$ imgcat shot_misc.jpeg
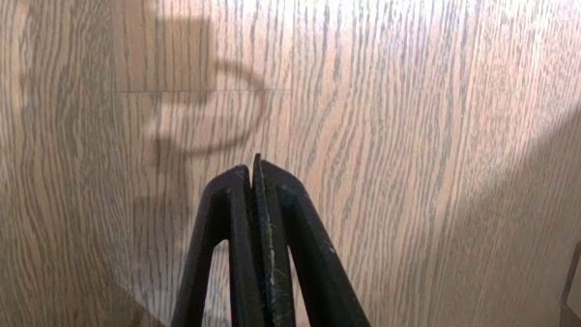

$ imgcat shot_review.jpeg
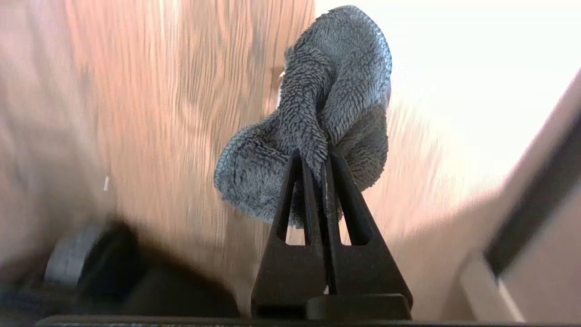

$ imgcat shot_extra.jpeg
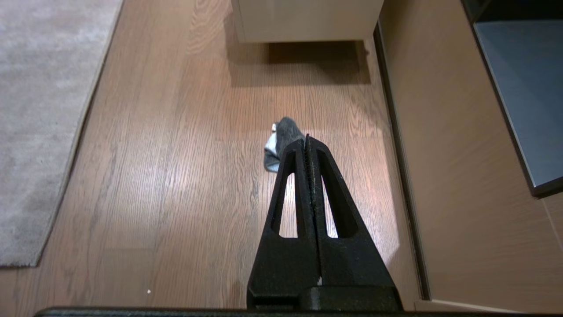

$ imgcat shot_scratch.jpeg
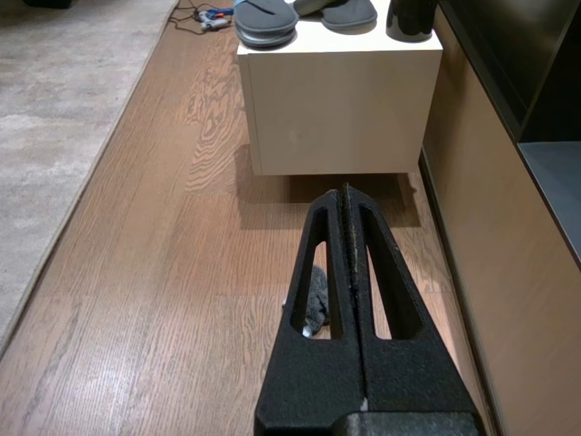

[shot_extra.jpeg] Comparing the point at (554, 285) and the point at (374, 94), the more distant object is the point at (374, 94).
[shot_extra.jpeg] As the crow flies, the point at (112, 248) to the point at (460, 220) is 766 millimetres.
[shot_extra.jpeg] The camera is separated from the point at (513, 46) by 437 millimetres.
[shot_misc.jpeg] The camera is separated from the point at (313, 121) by 478 millimetres.
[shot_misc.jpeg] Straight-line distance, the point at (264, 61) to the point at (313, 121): 59 millimetres.
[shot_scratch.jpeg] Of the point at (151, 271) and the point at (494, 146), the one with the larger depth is the point at (151, 271).
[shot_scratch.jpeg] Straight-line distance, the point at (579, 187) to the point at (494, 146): 173 millimetres.
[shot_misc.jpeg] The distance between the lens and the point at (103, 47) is 439 millimetres.
